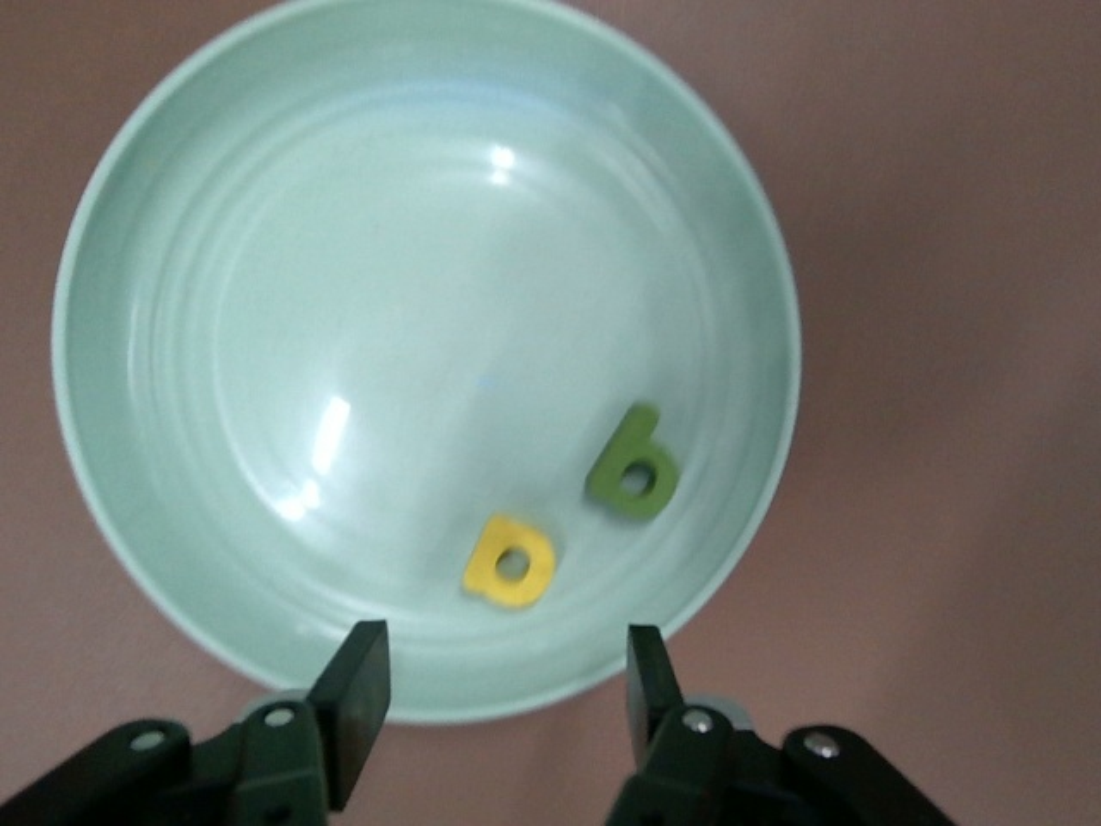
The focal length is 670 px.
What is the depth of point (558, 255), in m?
0.196
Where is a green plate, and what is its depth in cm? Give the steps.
Location: (205, 209)
Edge pixels: (52, 362), (800, 362)
Size in pixels = 800 - 52 = 748 px
Real size: about 19.8 cm
Distance = focal length * real size / size in pixels = 670 * 19.8 / 748 = 17.7 cm
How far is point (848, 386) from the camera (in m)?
0.212
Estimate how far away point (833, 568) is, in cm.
21.7
